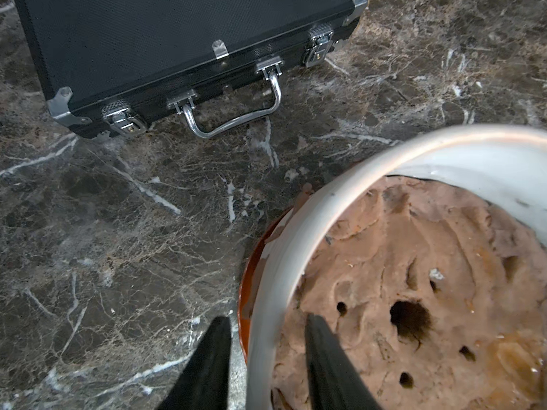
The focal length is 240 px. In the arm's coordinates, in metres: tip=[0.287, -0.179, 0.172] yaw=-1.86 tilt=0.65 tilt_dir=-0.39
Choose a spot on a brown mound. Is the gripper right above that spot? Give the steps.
Brown mound: pixel (414, 279)
Going straight down, the gripper lands at: (267, 326)
Gap right in the picture: about 0.080 m
Gap up in the picture: about 0.010 m
Picture right, in the arm's axes = (cos(yaw), sin(yaw)) = (cos(-1.86), sin(-1.86)) = (-0.285, -0.958)
Picture up, in the arm's axes = (-sin(yaw), cos(yaw)) = (0.958, -0.285)
Move = gap right * picture right + gap up * picture up = 0.080 * (-0.285, -0.958) + 0.010 * (0.958, -0.285) = (-0.013, -0.079) m
Target = tip + move = (0.287, -0.179) + (-0.013, -0.079) = (0.274, -0.258) m
Distance to move = sqrt((-0.013)^2 + (-0.079)^2) = 0.080 m
Lined up (within 0.02 m)? 0.080 >= 0.02, so no
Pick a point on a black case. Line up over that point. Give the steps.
Black case: pixel (170, 34)
Going straight down, the gripper lands at: (267, 326)
Gap right in the picture: about -0.077 m
Gap up in the picture: about 0.195 m
Picture right, in the arm's axes = (cos(yaw), sin(yaw)) = (cos(-1.86), sin(-1.86)) = (-0.285, -0.958)
Picture up, in the arm's axes = (-sin(yaw), cos(yaw)) = (0.958, -0.285)
Move = gap right * picture right + gap up * picture up = -0.077 * (-0.285, -0.958) + 0.195 * (0.958, -0.285) = (0.209, 0.018) m
Target = tip + move = (0.287, -0.179) + (0.209, 0.018) = (0.496, -0.161) m
Distance to move = sqrt(0.209^2 + 0.018^2) = 0.210 m
Lined up already (within 0.02 m)? 0.210 >= 0.02, so no
